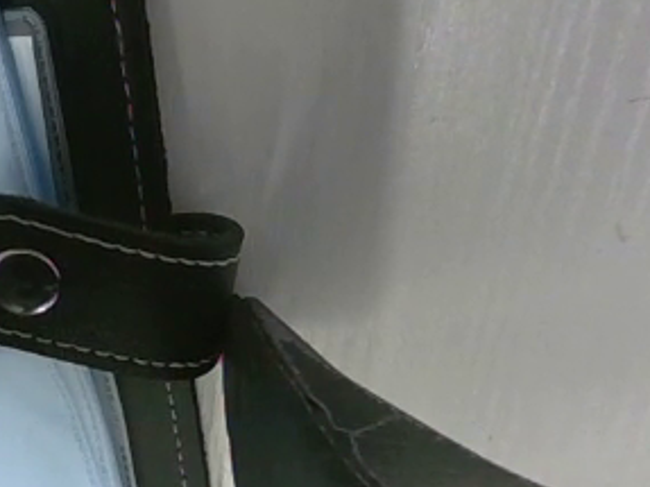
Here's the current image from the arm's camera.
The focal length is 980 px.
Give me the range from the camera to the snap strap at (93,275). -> 12.4 cm
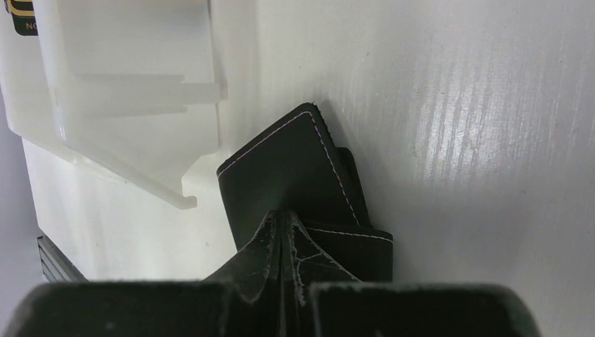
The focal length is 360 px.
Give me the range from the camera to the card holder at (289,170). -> 14.4 cm
